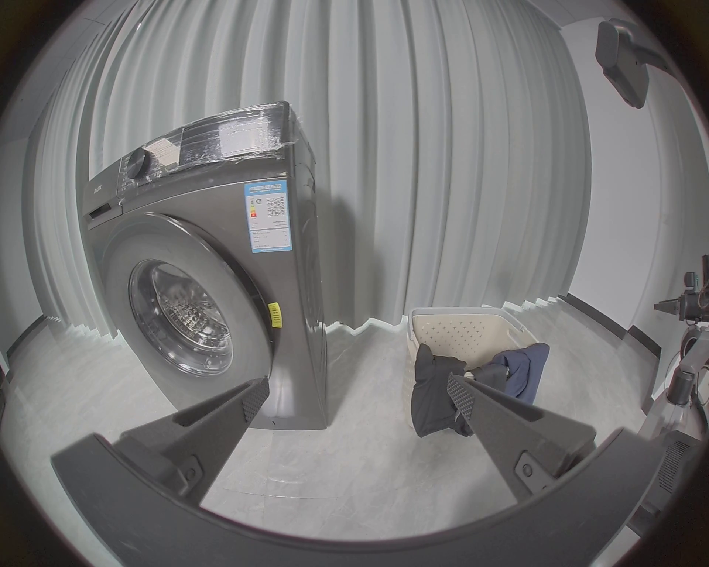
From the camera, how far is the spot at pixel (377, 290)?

About 103.7 centimeters

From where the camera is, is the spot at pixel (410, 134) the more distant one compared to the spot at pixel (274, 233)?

Yes

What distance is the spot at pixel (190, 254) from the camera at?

About 23.7 centimeters

